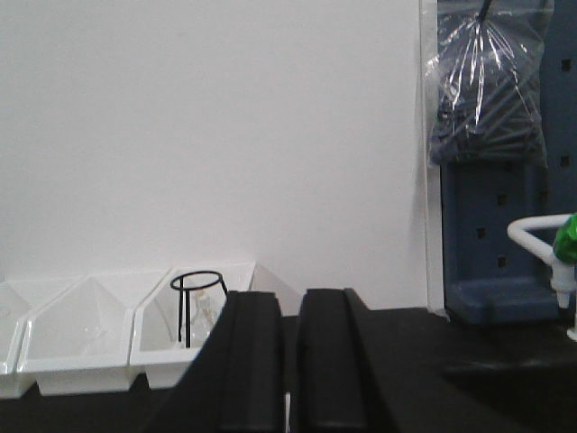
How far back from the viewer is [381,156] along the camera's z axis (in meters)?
0.794

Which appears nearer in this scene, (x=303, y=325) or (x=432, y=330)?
(x=303, y=325)

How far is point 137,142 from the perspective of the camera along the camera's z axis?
31.39 inches

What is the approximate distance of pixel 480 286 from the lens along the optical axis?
2.551 feet

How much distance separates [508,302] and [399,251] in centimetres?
19.2

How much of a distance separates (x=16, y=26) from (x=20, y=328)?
50.0 cm

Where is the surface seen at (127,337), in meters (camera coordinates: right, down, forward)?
(-0.225, 0.190, 0.634)

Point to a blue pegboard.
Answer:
(502, 225)

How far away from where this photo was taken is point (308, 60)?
76.8 cm

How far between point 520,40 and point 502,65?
2.03 inches

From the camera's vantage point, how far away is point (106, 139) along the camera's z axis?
31.39 inches

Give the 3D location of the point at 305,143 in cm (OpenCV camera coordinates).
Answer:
(3.1, -10.4, 79.2)

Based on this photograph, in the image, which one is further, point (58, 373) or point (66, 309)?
point (66, 309)

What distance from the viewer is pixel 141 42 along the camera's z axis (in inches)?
30.22

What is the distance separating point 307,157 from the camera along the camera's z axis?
79.6 cm

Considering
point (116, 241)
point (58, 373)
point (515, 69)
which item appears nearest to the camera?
point (58, 373)

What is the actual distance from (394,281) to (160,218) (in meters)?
0.445

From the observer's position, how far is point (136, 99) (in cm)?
78.4
